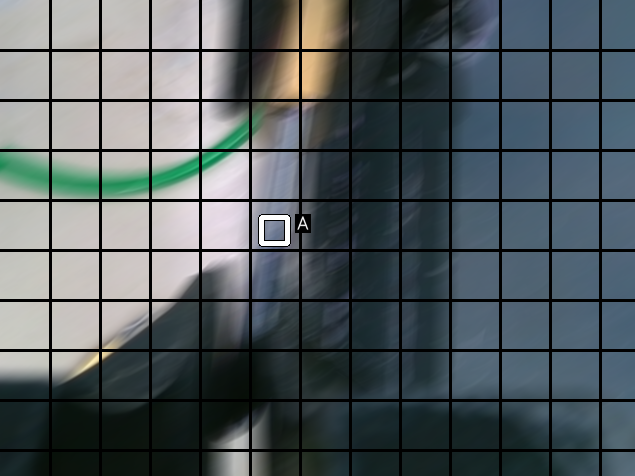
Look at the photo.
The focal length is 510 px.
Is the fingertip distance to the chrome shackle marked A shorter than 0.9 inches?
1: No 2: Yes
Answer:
1
